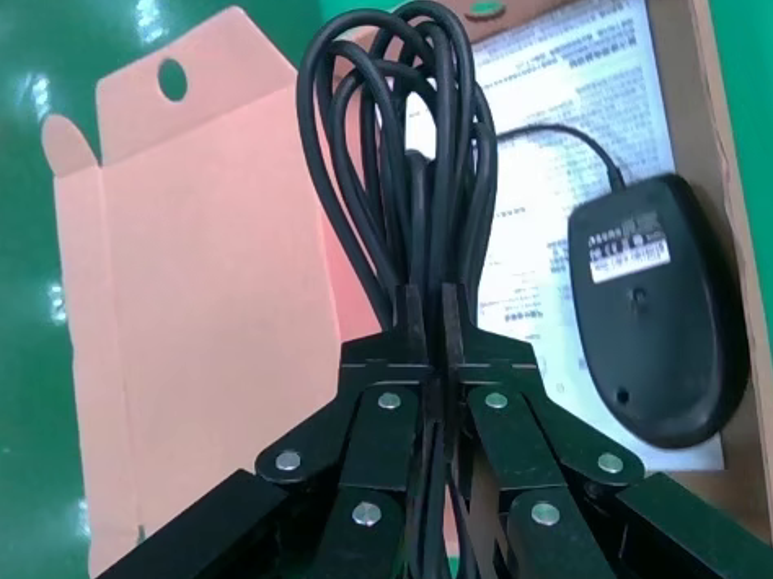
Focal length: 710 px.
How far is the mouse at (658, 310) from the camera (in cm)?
26.6
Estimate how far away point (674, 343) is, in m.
0.256
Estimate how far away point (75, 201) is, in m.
0.460
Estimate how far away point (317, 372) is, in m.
0.352
